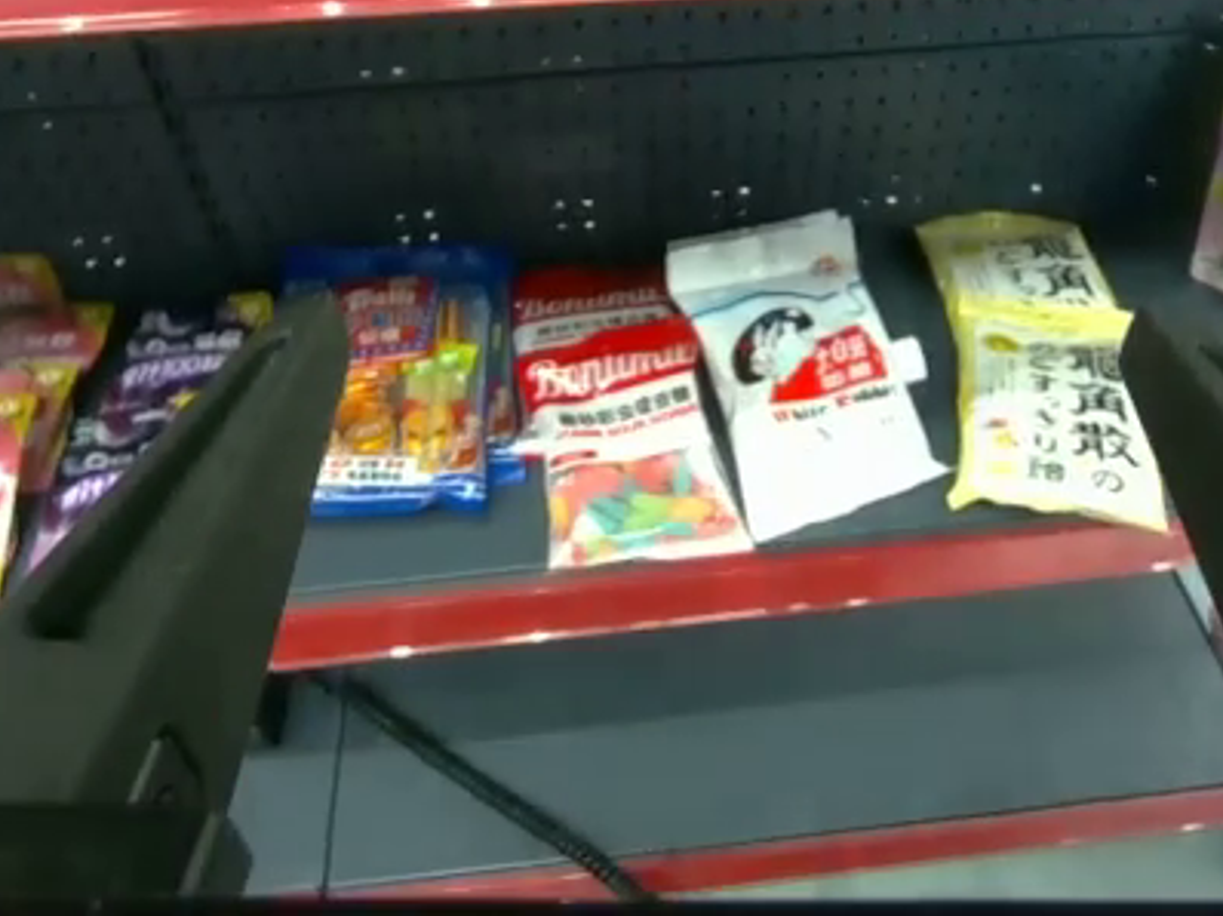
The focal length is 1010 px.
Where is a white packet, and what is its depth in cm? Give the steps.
Pixel: (834, 453)
Endpoints: (718, 393), (886, 336)
Size in pixels = √((886 - 718)² + (393 - 336)²) = 177 px
True size ≈ 12.4 cm
Depth = focal length · true size / size in pixels = 1010 · 12.4 / 177 = 70.8 cm
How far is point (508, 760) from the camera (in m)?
0.93
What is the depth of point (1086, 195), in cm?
83.2
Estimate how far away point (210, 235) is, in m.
0.75
